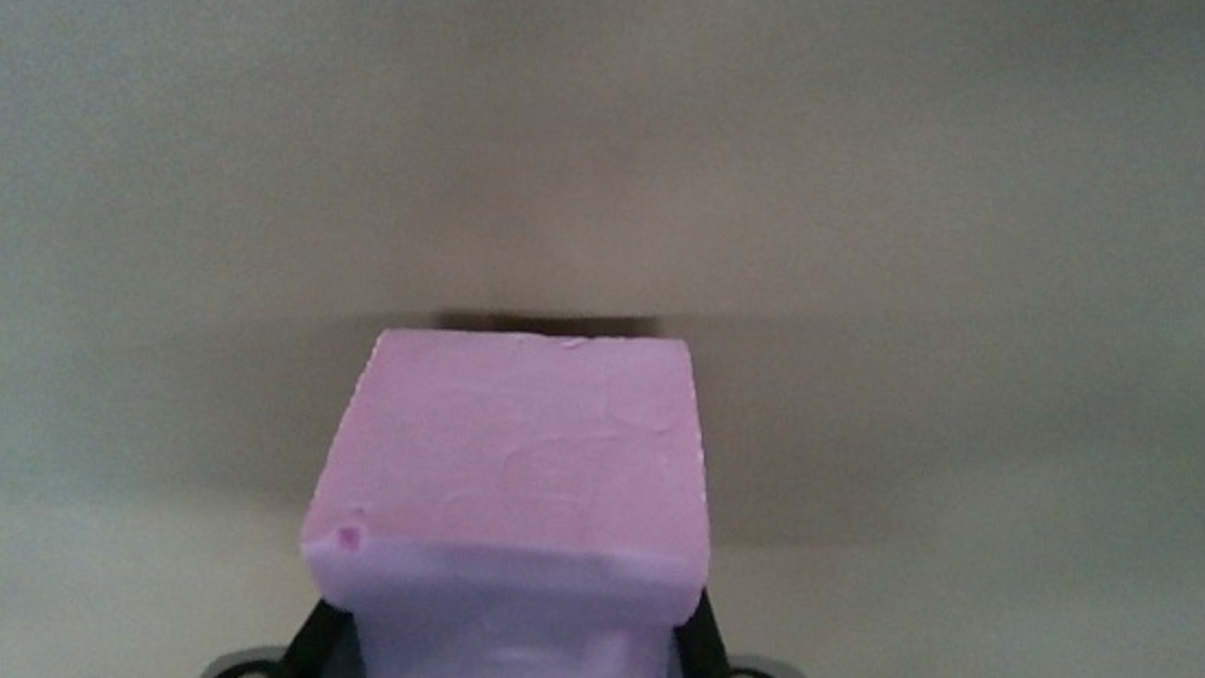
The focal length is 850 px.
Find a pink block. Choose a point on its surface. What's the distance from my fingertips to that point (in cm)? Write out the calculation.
Where the fingertips would meet: at (520, 636), depth ≈ 16.4 cm
Pink block: at (506, 524), depth ≈ 12.8 cm
Ahead = object depth − fingertip depth = 12.8 − 16.4 = -3.6 cm
Right of the fingertips ≈ 0.0 cm
Down from the fingertips ≈ -3.1 cm
Total distance = √(ahead² + right² + down²) = √((-3.6)² + 0.0² + (-3.1)²) = 4.8 cm
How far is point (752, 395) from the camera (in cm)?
19.4
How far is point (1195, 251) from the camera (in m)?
0.17
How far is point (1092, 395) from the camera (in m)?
0.19
